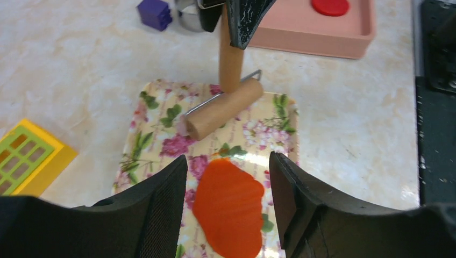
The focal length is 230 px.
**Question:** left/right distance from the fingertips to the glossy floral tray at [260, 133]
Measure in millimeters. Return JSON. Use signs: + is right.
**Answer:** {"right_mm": 38}

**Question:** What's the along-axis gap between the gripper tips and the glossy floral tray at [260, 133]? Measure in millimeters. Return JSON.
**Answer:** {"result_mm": 116}

